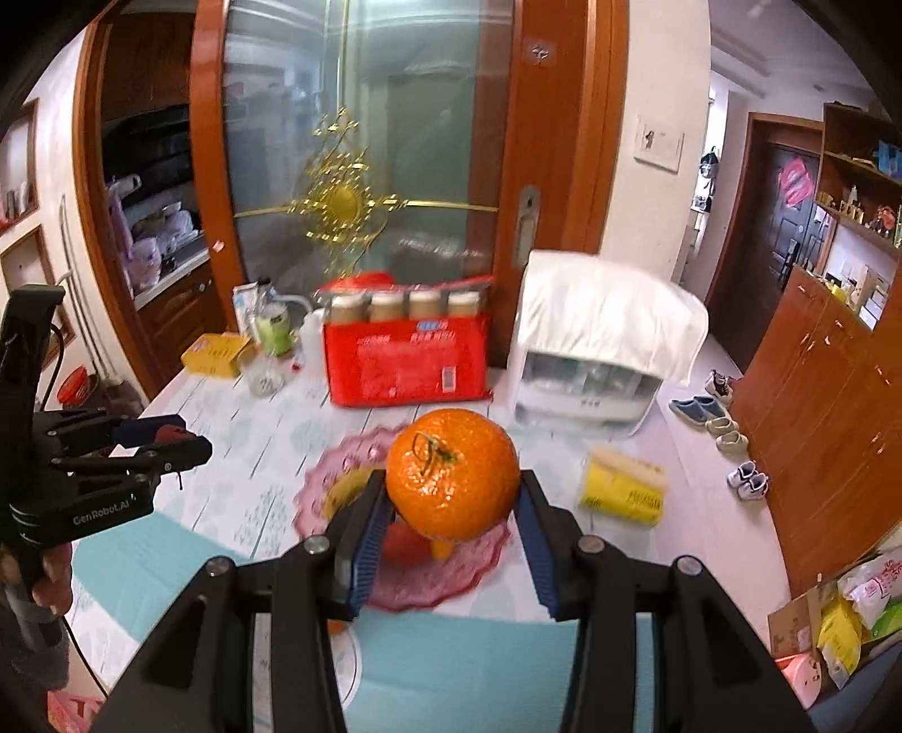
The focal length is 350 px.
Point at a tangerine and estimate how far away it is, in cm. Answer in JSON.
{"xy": [452, 469], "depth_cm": 10.3}
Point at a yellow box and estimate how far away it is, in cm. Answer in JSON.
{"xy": [214, 354], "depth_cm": 65.9}
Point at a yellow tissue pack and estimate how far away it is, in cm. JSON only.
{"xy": [627, 487], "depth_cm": 44.4}
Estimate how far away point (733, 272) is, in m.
2.195
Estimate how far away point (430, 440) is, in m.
0.108
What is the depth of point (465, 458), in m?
0.105
